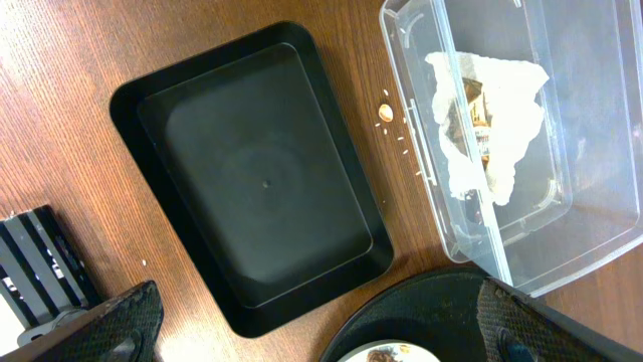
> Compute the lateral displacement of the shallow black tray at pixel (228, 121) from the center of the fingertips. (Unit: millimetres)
Left 95 mm
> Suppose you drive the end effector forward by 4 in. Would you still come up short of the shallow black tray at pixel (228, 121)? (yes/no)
Yes
